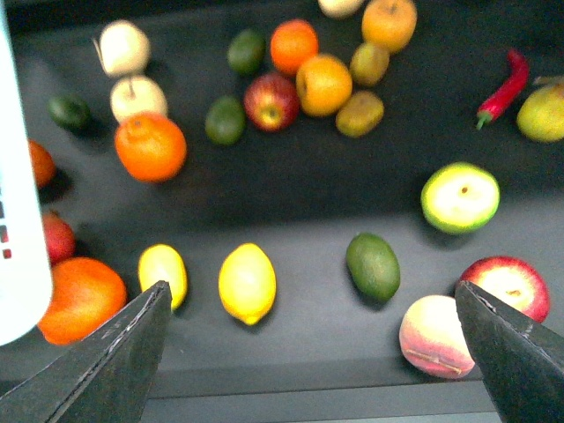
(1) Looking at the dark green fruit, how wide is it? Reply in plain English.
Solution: 5.6 cm
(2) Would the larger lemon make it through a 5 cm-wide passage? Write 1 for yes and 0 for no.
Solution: 0
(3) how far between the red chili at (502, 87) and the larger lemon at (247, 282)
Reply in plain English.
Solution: Roughly 48.3 cm in a straight line.
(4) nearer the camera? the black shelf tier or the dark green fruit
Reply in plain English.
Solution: The dark green fruit sits closer.
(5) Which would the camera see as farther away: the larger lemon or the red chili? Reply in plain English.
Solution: The red chili is farther.
